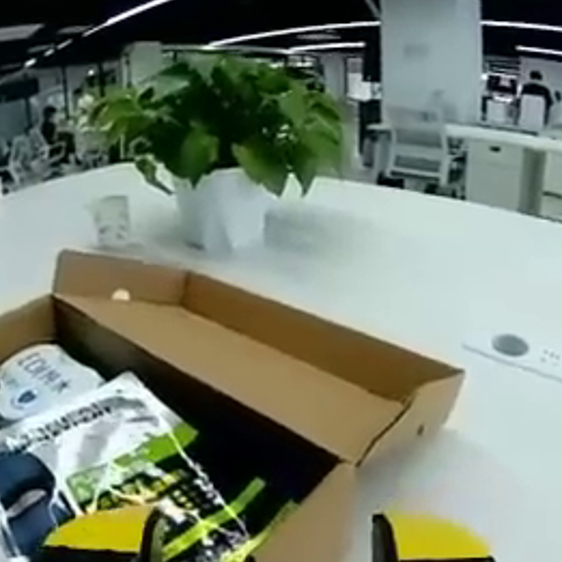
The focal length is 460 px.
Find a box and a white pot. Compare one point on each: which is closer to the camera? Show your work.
Box: at (304, 392), depth ≈ 30.3 cm
White pot: at (225, 209), depth ≈ 66.2 cm
Comparison: 30.3 < 66.2
Closer to the camera: box
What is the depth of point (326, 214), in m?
0.871
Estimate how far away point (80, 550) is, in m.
0.079
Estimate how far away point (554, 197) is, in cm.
362.5
